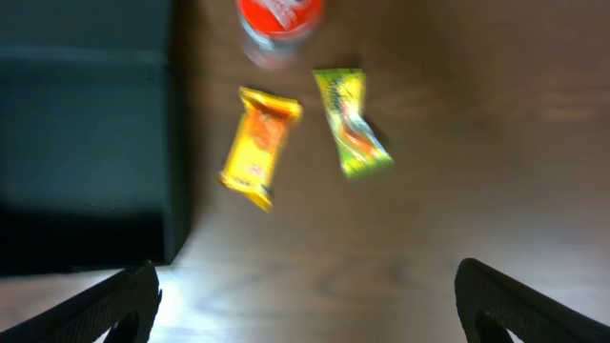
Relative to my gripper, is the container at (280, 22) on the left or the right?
left

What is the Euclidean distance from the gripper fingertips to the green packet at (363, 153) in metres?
0.264 metres

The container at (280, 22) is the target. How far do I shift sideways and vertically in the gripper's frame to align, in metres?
left 0.019 metres, up 0.076 metres

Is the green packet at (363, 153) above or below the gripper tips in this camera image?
above

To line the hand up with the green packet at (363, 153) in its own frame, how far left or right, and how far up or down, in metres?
right 0.067 metres, down 0.056 metres

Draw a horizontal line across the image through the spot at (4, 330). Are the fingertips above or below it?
above

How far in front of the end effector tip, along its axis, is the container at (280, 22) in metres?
0.207 metres

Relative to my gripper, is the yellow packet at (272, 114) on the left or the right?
left

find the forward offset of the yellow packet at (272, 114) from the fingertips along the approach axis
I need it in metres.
0.254 metres

